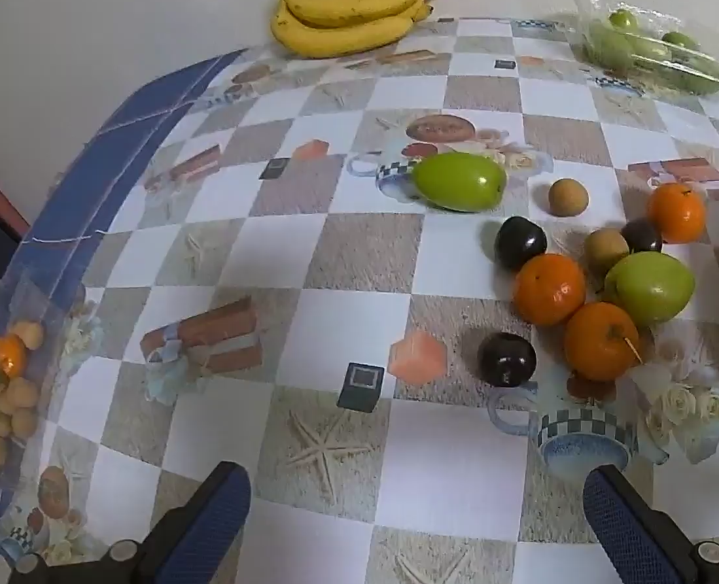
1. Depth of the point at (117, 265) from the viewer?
31.6 centimeters
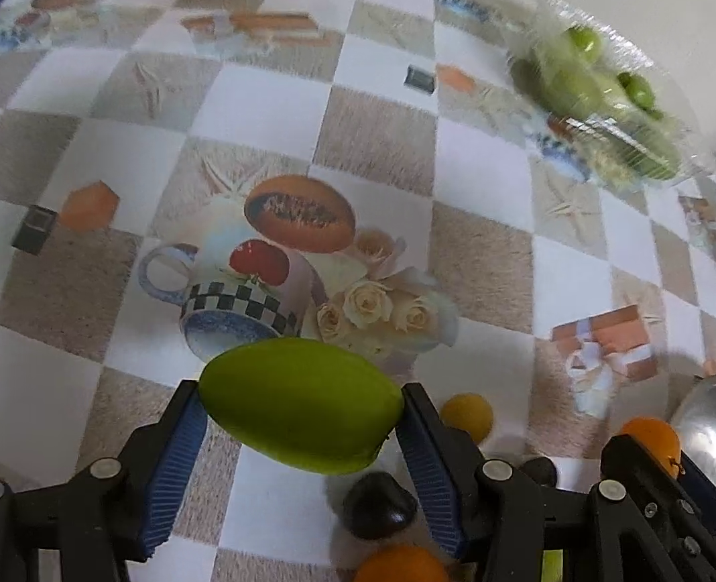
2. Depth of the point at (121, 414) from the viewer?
14.5 centimeters
